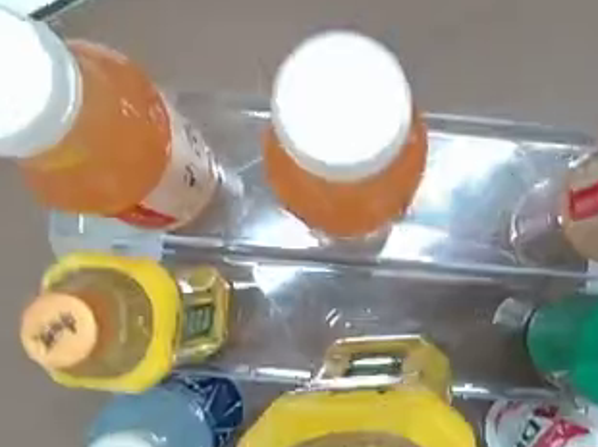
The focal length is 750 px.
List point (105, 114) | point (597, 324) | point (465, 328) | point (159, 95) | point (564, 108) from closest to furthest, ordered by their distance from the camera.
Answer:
point (105, 114) → point (159, 95) → point (597, 324) → point (465, 328) → point (564, 108)

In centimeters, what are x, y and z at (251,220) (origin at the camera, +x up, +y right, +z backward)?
(0.1, -2.4, -40.8)

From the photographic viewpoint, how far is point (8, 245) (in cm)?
60.8

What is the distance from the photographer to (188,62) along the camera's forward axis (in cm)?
61.0

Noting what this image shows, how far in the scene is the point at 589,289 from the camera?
0.409 metres

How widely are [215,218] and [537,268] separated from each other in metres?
0.176

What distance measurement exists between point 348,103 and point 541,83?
42.6 cm

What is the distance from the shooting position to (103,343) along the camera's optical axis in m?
0.291

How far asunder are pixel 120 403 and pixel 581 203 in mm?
267

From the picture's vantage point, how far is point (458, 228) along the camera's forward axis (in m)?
0.397

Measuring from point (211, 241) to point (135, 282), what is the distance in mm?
88

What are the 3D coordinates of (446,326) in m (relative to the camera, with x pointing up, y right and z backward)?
(-0.073, 0.104, -0.517)

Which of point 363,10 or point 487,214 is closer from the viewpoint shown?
point 487,214

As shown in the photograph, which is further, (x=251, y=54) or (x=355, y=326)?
(x=251, y=54)

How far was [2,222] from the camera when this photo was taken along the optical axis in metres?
0.610

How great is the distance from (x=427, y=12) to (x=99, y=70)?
38.9cm

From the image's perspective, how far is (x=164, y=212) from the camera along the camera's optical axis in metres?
0.348

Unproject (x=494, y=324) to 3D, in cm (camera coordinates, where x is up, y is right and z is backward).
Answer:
(-7.1, 13.9, -51.4)

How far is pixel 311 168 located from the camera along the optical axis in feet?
0.724

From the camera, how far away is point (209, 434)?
1.406 feet

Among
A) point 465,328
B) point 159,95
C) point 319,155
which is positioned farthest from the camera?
point 465,328

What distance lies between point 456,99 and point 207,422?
32.1cm
